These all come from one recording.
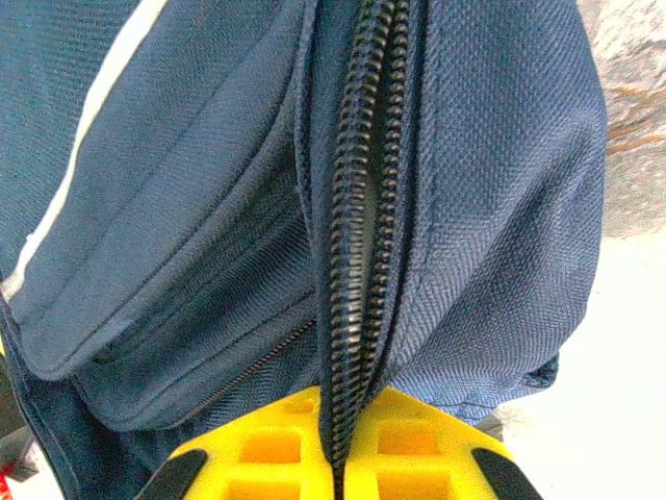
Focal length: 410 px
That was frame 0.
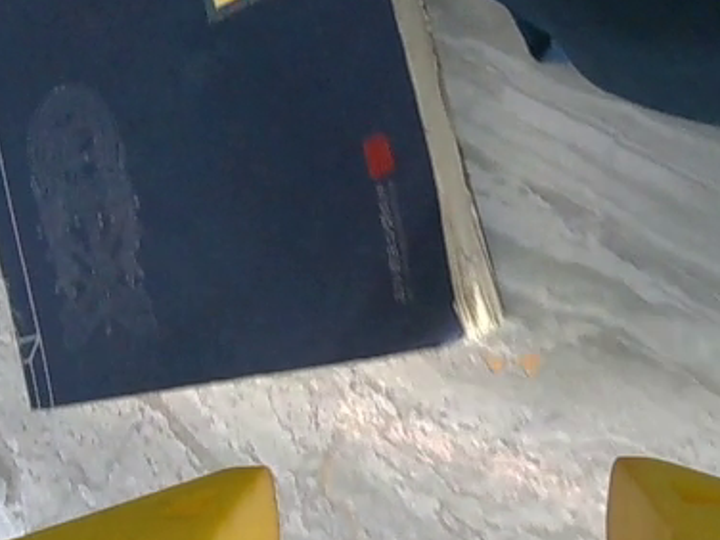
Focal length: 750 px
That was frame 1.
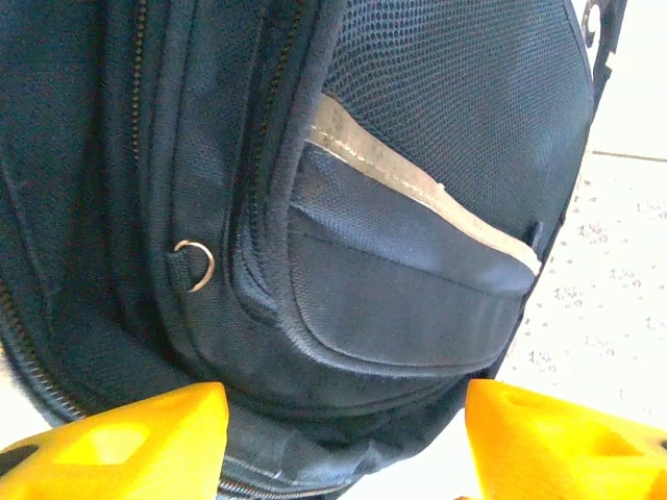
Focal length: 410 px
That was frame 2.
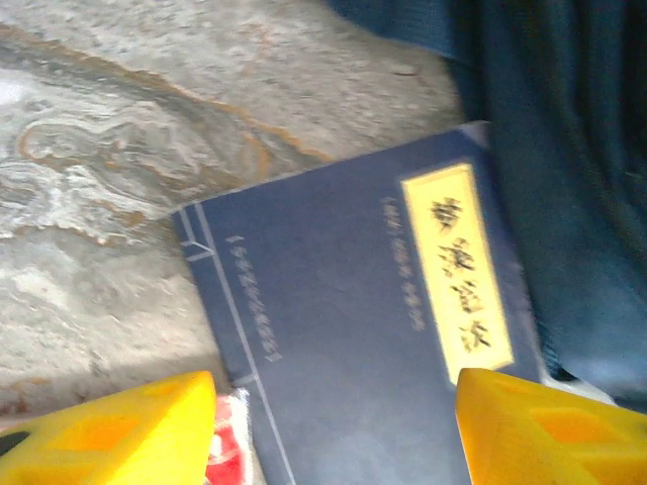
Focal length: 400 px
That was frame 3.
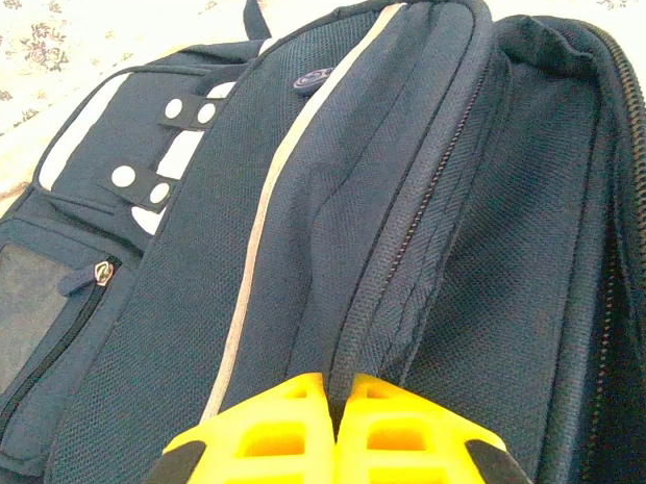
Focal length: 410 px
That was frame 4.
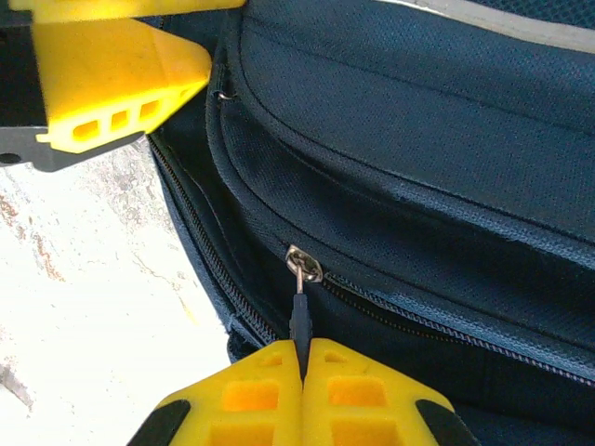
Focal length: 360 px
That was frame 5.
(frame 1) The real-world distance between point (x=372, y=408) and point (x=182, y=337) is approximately 1.8 inches.
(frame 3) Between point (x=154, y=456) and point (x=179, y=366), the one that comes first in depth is point (x=154, y=456).
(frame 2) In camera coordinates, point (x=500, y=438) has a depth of 2.9 inches.
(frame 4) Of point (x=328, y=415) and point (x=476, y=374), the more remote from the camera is point (x=476, y=374).
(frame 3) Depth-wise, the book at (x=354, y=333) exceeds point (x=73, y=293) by 0.9 inches.
